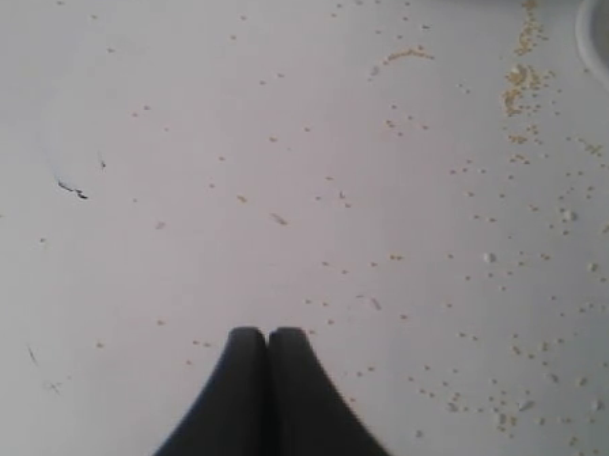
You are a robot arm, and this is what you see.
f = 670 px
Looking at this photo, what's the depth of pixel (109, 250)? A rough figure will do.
11 in
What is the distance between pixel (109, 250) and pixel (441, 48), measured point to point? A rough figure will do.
7 in
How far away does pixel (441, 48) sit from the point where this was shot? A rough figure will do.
12 in
